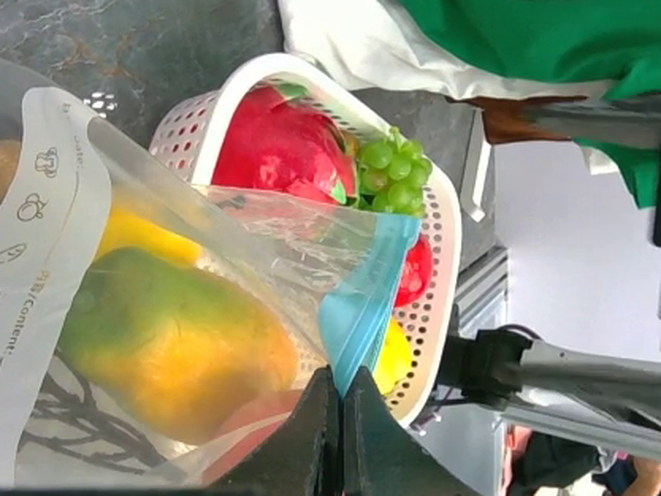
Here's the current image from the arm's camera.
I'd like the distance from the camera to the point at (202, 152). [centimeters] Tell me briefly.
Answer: Close to 33.4 cm.
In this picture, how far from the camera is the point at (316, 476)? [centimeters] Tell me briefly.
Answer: Looks like 8.3 cm.
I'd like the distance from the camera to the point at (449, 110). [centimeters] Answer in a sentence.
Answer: Its depth is about 77.1 cm.
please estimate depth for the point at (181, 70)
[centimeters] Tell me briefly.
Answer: 42.9 cm, roughly.
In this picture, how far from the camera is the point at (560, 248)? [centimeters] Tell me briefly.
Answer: Roughly 94.4 cm from the viewpoint.
